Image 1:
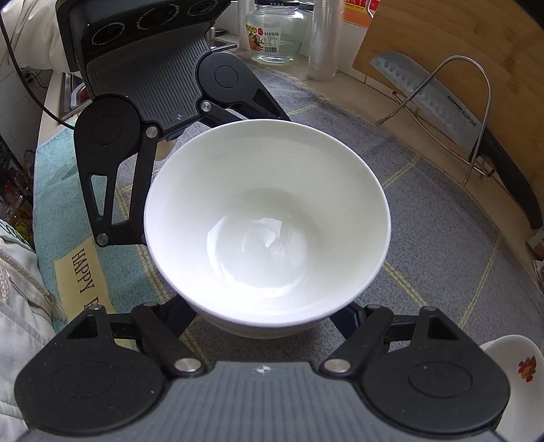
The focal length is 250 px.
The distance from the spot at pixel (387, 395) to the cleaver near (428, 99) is 31.9cm.
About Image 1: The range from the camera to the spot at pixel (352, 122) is 29.4cm.
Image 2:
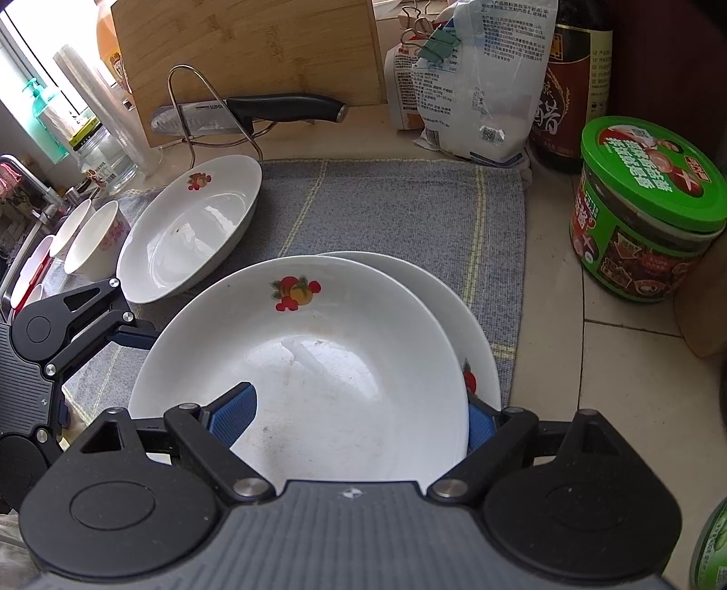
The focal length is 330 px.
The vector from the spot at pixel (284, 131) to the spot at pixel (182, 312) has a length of 29.8cm.
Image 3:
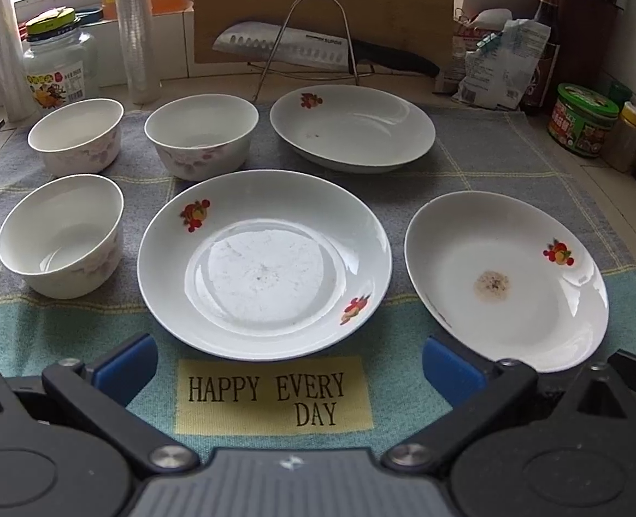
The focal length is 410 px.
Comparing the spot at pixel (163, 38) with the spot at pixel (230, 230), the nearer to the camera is the spot at pixel (230, 230).
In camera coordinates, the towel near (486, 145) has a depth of 47.1cm.
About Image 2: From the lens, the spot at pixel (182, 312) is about 17.0cm away.
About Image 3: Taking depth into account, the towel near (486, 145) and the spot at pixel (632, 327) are 28.6cm apart.
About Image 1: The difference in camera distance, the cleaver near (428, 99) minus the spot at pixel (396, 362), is 17.2cm.
